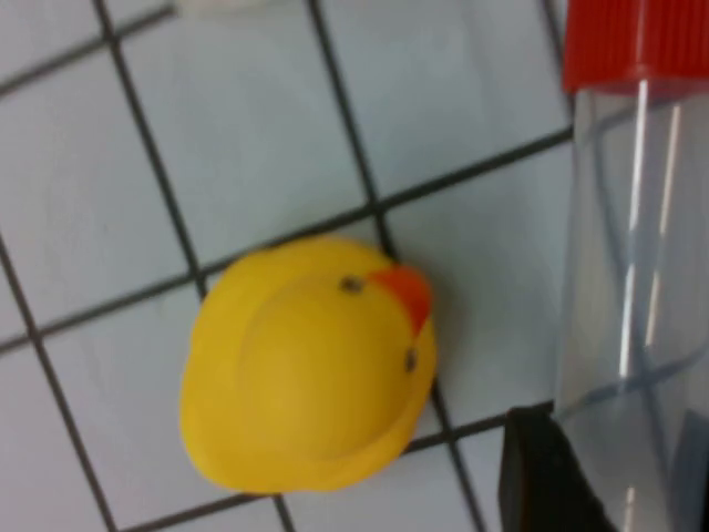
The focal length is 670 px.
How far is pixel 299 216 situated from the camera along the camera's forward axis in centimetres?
14.3

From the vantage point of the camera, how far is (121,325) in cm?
15.1

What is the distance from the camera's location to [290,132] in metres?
0.140

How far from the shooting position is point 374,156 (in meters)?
0.139

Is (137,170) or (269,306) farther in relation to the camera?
(137,170)

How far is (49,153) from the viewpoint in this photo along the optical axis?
0.148m

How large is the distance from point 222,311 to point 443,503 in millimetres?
65

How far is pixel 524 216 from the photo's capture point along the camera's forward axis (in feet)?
0.446

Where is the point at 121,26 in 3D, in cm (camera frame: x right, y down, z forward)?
(-4.7, -5.2, 14.2)

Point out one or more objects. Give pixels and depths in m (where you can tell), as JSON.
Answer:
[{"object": "yellow rubber duck", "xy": [311, 367], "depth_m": 0.102}, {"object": "tube", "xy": [630, 278]}]

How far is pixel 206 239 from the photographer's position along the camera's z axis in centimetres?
14.6

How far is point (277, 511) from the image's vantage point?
15.3 centimetres

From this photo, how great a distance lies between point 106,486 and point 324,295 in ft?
0.285

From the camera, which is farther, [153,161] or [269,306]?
[153,161]

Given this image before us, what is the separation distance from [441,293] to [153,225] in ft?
0.211

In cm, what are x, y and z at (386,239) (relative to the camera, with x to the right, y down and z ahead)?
(0.9, -0.7, 14.1)

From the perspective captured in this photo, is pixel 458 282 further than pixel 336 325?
Yes
